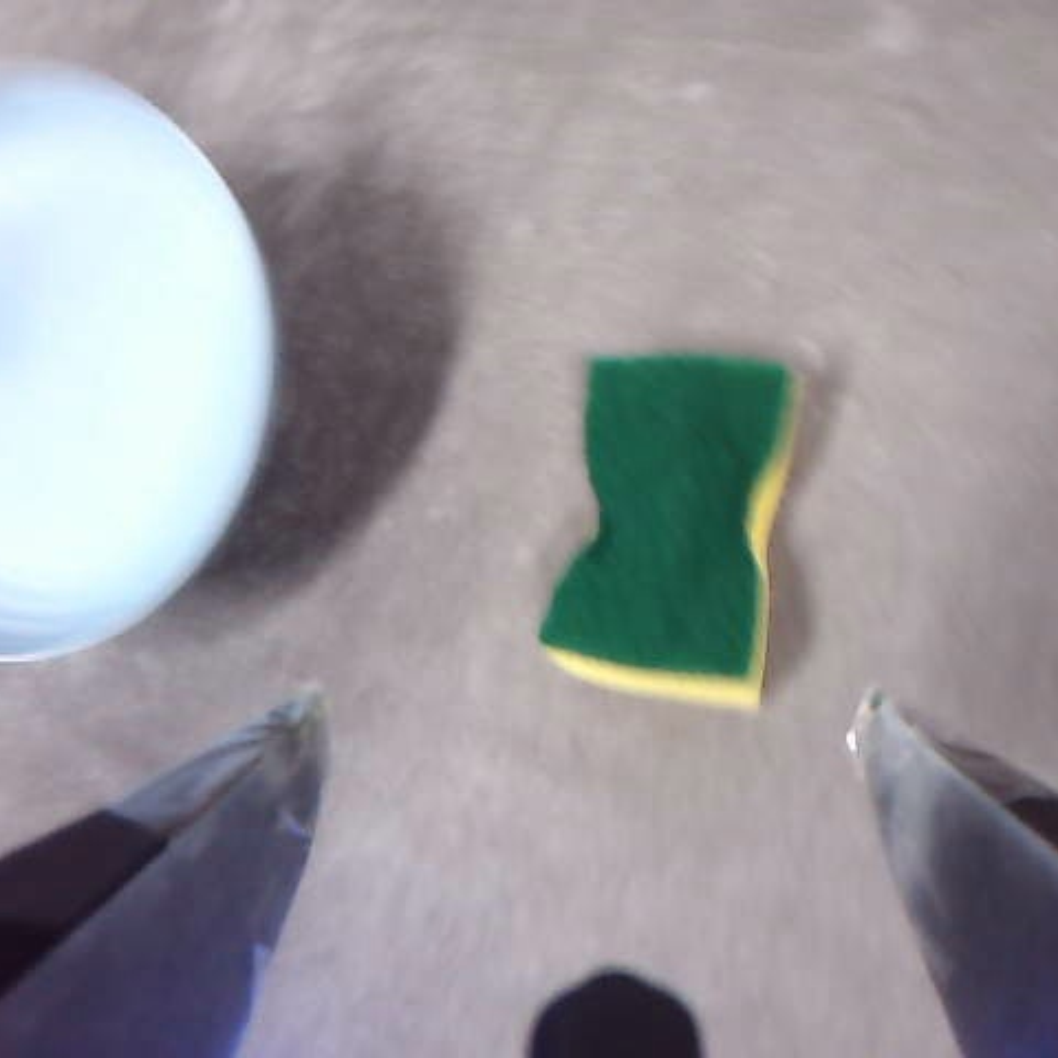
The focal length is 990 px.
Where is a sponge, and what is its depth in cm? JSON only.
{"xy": [657, 611], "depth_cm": 29.0}
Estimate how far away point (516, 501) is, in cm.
35.0
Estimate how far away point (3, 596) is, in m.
0.367
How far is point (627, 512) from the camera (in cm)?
30.7
